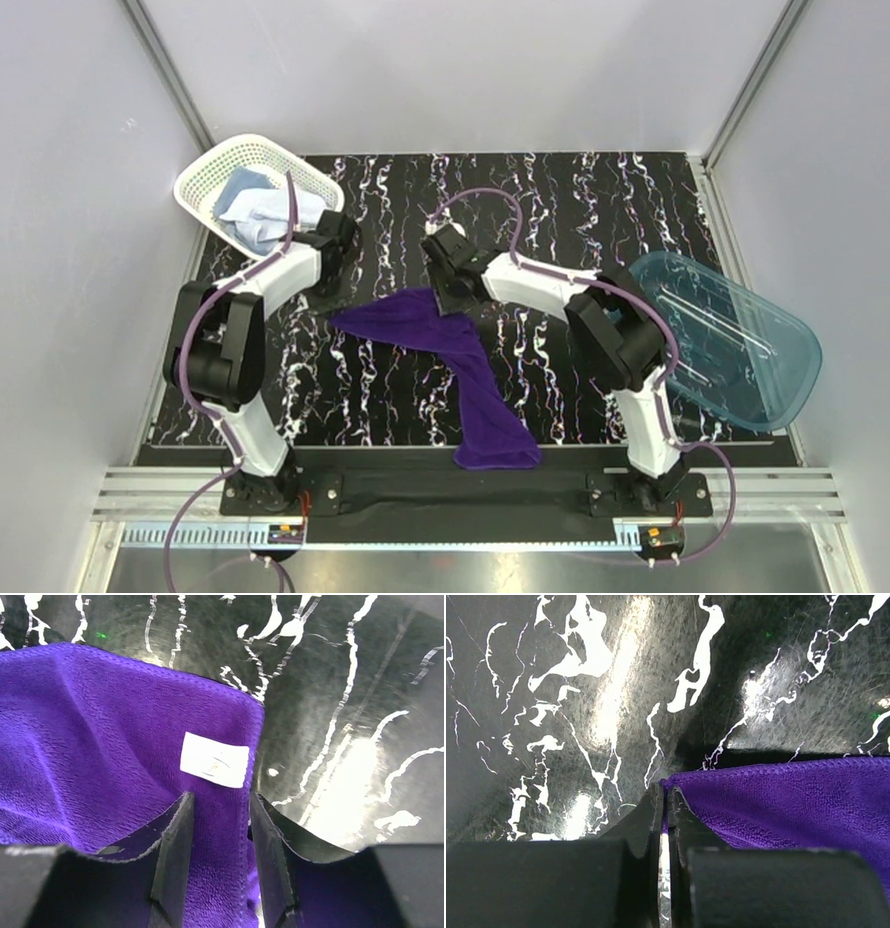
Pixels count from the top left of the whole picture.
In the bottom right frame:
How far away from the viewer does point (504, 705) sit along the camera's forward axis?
0.546ft

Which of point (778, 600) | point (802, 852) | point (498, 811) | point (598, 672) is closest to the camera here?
point (802, 852)

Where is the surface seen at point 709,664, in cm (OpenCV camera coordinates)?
(2.0, -4.5, 14.1)

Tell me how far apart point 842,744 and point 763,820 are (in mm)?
54

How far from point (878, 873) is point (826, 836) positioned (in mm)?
140

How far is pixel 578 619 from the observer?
13.9cm

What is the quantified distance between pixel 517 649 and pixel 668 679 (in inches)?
3.02

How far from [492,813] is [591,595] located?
6.19 inches

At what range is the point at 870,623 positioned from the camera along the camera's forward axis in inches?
4.88

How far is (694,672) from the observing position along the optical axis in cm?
14.4

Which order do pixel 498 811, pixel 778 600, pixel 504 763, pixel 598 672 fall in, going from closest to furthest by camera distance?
pixel 778 600 → pixel 598 672 → pixel 504 763 → pixel 498 811

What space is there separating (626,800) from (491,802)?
0.309 ft

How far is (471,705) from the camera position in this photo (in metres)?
0.169

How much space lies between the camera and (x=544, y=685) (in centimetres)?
15.8

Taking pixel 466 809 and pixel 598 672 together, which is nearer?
pixel 598 672

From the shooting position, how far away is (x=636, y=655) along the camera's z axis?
0.472 ft

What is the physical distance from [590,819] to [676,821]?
11.3 cm

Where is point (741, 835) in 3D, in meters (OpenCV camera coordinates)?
(0.037, 0.037, 0.153)

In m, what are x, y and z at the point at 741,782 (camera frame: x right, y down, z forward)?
(0.036, 0.010, 0.152)

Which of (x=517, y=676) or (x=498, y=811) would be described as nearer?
(x=517, y=676)

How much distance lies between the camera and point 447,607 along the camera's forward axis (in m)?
0.145

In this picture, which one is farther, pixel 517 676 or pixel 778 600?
pixel 517 676

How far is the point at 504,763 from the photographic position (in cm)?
18.6
